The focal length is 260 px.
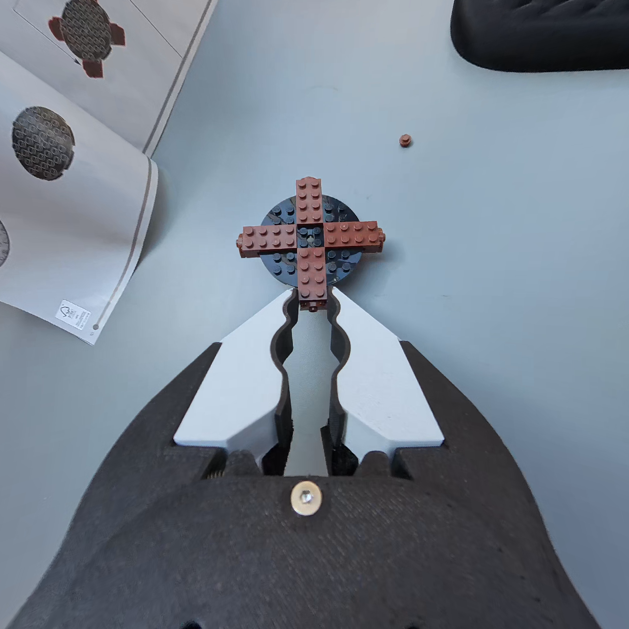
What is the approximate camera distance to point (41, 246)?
203 mm

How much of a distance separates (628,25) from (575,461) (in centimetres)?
23.8

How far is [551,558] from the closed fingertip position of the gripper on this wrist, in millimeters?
128

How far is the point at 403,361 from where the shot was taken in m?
0.09

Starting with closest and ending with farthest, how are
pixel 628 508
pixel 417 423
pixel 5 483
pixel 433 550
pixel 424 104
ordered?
1. pixel 433 550
2. pixel 417 423
3. pixel 628 508
4. pixel 424 104
5. pixel 5 483

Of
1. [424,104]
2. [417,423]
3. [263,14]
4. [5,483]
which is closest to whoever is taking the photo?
[417,423]

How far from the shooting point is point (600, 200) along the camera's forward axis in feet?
0.49

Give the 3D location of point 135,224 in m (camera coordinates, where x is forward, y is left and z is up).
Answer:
(0.207, 0.141, 0.071)

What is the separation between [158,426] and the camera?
6.7 cm

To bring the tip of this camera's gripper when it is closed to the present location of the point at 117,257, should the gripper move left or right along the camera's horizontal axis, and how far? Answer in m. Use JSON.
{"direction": "left", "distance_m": 0.161}

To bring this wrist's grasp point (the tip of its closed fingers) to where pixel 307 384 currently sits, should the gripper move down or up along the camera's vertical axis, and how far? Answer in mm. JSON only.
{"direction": "down", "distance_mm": 60}

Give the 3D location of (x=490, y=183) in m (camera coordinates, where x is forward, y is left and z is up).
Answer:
(0.167, -0.112, 0.083)

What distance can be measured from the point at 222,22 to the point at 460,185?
10.95 inches

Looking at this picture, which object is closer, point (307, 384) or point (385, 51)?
point (307, 384)

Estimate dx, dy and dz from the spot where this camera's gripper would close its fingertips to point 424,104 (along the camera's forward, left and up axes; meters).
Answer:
(0.035, -0.078, 0.135)

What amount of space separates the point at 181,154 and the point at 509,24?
25.0 cm

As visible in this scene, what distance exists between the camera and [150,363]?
20.1 cm

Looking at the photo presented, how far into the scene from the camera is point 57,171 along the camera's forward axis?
17.7 cm

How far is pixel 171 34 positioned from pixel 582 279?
371 mm

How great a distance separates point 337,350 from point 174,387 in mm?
60

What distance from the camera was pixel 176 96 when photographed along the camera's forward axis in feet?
0.81

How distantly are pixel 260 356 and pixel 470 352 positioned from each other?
0.13 meters

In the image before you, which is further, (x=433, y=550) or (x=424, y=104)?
(x=424, y=104)

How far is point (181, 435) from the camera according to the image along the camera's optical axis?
0.07 metres

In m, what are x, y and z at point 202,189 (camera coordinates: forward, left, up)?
(0.220, 0.093, 0.105)

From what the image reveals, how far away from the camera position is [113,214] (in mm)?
199

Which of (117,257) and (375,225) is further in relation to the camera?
(117,257)
